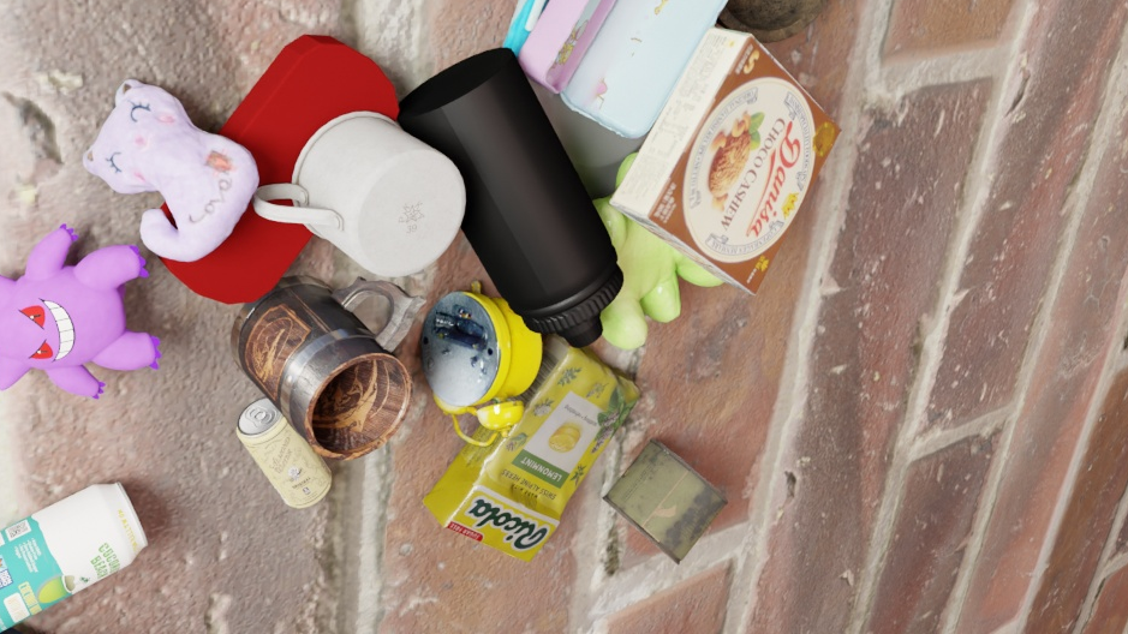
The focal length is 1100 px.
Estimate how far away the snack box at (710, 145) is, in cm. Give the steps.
Edges: (785, 68), (681, 252)
Real size: about 15.1 cm
Size in pixels = sqrt((785 - 681)^2 + (252 - 68)^2) = 211 px
Depth = focal length * real size / size in pixels = 1100 * 15.1 / 211 = 78.7 cm
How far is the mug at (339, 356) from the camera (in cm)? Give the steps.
Edges: (234, 324), (412, 323)
Real size: about 11.4 cm
Size in pixels = sqrt((412 - 234)^2 + (324 - 323)^2) = 178 px
Depth = focal length * real size / size in pixels = 1100 * 11.4 / 178 = 70.4 cm
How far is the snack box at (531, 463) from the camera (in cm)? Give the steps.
Edges: (598, 361), (468, 538)
Real size: about 18.2 cm
Size in pixels = sqrt((598 - 468)^2 + (538 - 361)^2) = 220 px
Depth = focal length * real size / size in pixels = 1100 * 18.2 / 220 = 91.0 cm
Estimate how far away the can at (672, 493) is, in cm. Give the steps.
Edges: (627, 468), (704, 533)
Real size: about 9.2 cm
Size in pixels = sqrt((704 - 627)^2 + (533 - 468)^2) = 101 px
Depth = focal length * real size / size in pixels = 1100 * 9.2 / 101 = 100.2 cm
